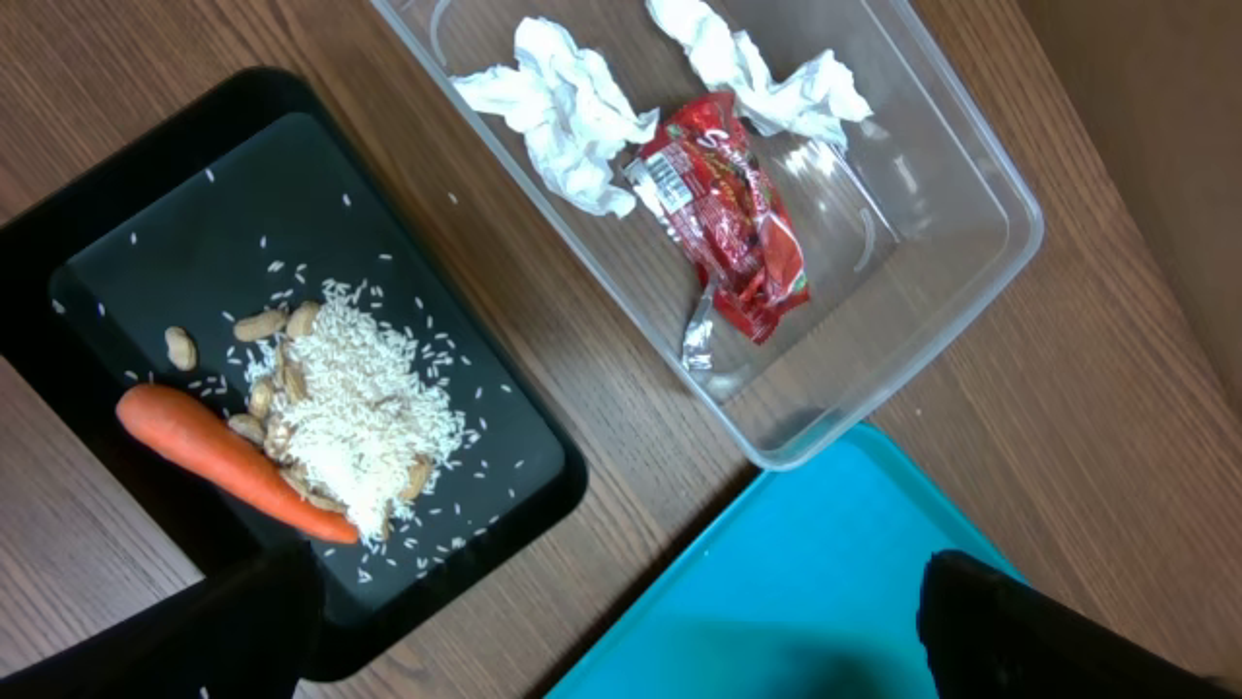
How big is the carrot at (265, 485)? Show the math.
True size ≈ 13.3 cm
Edges: (127, 393), (352, 543)
Apparent size = √((352 − 127)² + (543 − 393)²) = 270 px
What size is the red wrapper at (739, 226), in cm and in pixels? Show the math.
True size ≈ 12.2 cm
Edges: (668, 119), (792, 305)
Apparent size = √((792 − 668)² + (305 − 119)²) = 224 px
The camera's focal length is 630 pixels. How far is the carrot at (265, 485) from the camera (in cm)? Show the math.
Distance from the camera = focal length × true size ÷ apparent size = 630 × 13.3 ÷ 270 = 31.0 cm
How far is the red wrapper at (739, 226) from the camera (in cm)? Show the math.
Distance from the camera = focal length × true size ÷ apparent size = 630 × 12.2 ÷ 224 = 34.3 cm
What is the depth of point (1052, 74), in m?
0.404
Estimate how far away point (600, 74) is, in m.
0.315
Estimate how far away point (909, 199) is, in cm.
36.1
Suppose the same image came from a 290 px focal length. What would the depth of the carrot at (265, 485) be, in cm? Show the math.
Distance from the camera = focal length × true size ÷ apparent size = 290 × 13.3 ÷ 270 = 14.3 cm
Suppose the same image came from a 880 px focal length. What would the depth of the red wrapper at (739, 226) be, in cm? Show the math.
Distance from the camera = focal length × true size ÷ apparent size = 880 × 12.2 ÷ 224 = 47.9 cm
